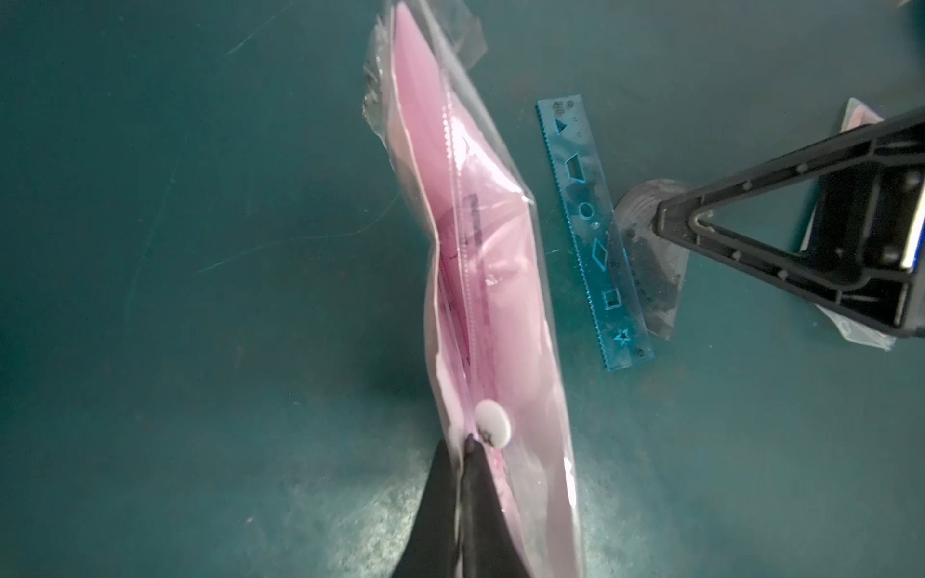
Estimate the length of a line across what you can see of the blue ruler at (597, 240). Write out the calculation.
Real size ≈ 15.8 cm
Edge pixels: (559, 98), (631, 365)
Size in pixels = √((631 - 559)² + (365 - 98)²) = 277 px
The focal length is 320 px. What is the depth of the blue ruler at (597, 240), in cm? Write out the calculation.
Distance from the camera = focal length × real size / size in pixels = 320 × 15.8 / 277 = 18.3 cm
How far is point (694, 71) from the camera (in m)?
0.228
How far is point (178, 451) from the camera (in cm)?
14.1
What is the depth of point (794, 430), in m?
0.201
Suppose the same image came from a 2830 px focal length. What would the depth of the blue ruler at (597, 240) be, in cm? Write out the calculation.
Distance from the camera = focal length × real size / size in pixels = 2830 × 15.8 / 277 = 161.4 cm
